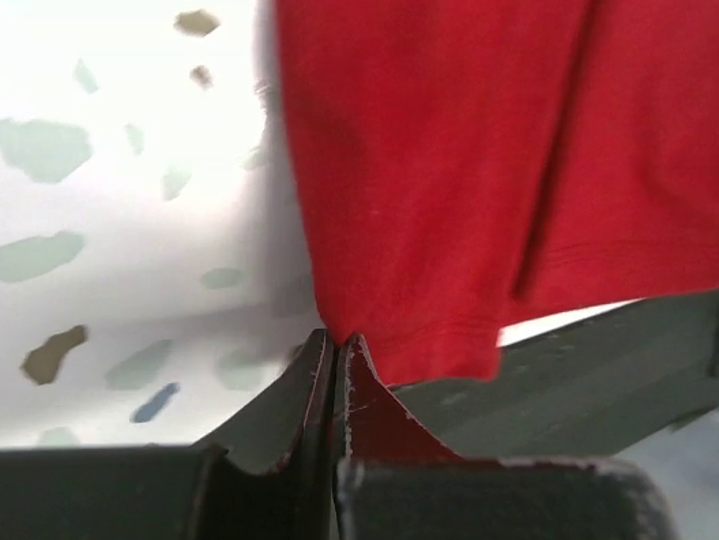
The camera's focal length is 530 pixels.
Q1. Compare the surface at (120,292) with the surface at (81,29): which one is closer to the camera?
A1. The surface at (81,29).

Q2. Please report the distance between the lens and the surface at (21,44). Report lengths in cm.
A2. 10.8 cm.

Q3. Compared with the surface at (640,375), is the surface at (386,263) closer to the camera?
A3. Yes.

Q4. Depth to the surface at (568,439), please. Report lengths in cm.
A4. 29.0 cm.

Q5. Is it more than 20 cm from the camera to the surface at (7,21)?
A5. No.

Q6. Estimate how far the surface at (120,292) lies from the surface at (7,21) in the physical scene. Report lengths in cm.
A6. 6.6 cm.

